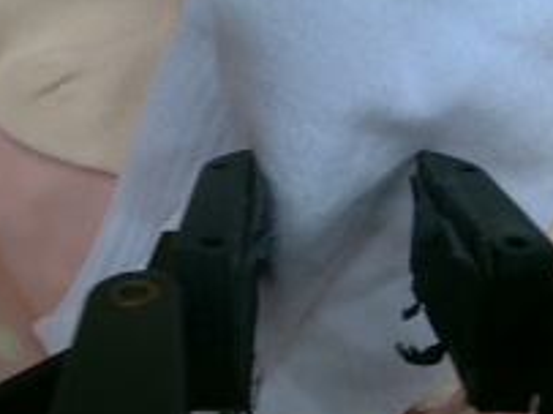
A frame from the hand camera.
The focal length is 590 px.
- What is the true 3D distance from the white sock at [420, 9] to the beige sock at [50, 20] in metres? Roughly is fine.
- Around 0.09 m, point to point.
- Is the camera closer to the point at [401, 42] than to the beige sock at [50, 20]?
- Yes
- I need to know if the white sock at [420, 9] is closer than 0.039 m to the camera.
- No
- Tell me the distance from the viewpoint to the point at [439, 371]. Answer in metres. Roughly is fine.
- About 0.11 m.
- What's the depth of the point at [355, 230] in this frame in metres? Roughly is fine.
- About 0.10 m.
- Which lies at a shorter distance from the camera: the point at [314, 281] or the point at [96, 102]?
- It looks like the point at [314, 281] is nearer.
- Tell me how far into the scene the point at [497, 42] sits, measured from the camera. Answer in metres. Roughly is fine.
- About 0.08 m.
